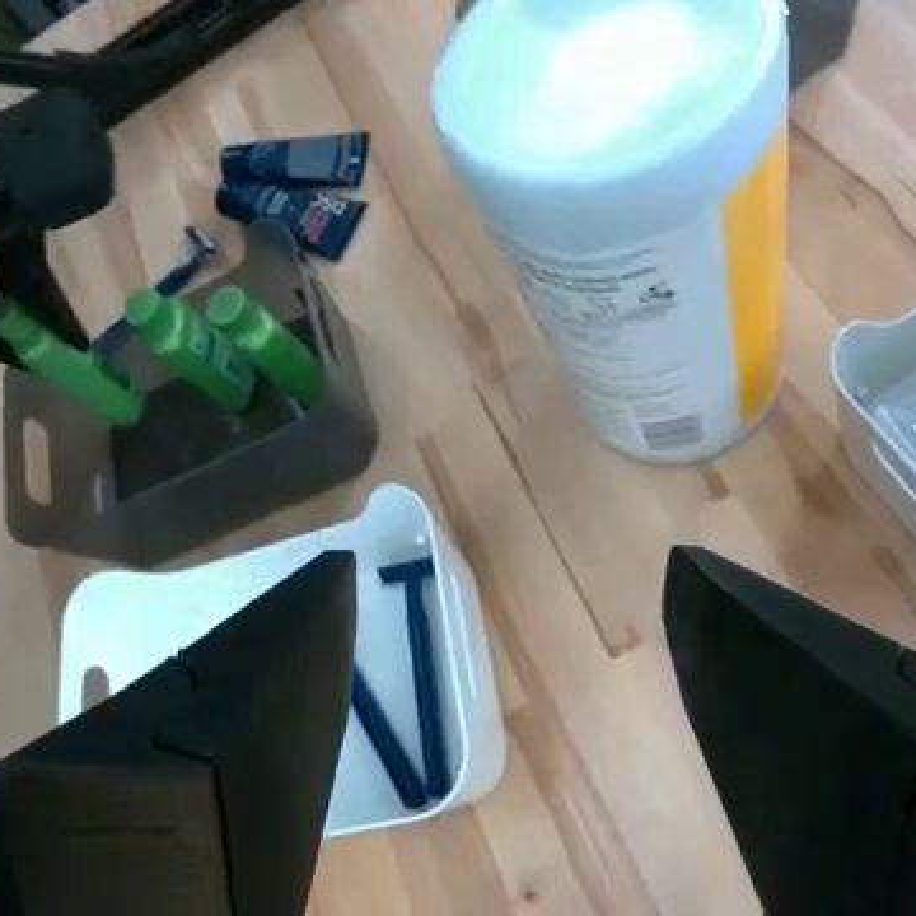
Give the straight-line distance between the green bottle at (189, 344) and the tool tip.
38.5 cm.
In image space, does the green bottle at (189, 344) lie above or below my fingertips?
In the image, the green bottle at (189, 344) is above the fingertips.
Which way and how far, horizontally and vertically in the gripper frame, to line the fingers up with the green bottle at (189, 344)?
Move the gripper 15.3 cm to the left and 4.8 cm down.
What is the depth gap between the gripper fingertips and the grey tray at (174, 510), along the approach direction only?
That'd be 29.5 cm.
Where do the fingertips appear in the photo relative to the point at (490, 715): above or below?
The fingertips appear above the point at (490, 715) in the photo.
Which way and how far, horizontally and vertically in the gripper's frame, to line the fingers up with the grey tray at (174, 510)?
The alignment correction needed for the grey tray at (174, 510) in the gripper's frame is 15.3 cm to the left and 12.2 cm down.
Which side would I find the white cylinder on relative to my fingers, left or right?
For the white cylinder, it's right.
